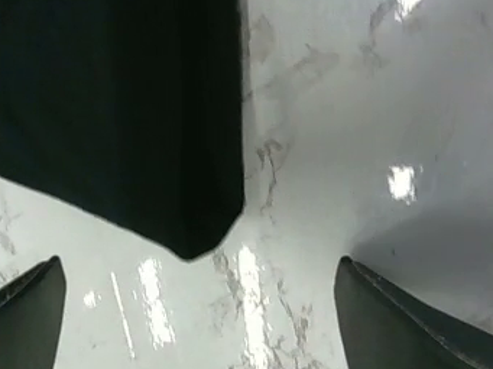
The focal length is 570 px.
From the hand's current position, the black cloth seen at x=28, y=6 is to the left.
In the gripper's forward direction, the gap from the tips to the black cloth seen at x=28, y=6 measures 7.7 cm.
